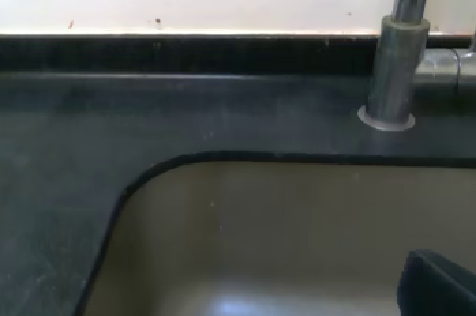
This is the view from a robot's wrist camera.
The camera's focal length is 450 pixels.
Q: Which of the gripper's sides, right or left, faces away from the faucet near (x=408, y=66) from the wrist camera's view?
A: Left
Q: Viewed in portrait after a clockwise quarter-turn, does the faucet near (x=408, y=66) lie toward the bottom or top?
A: Bottom
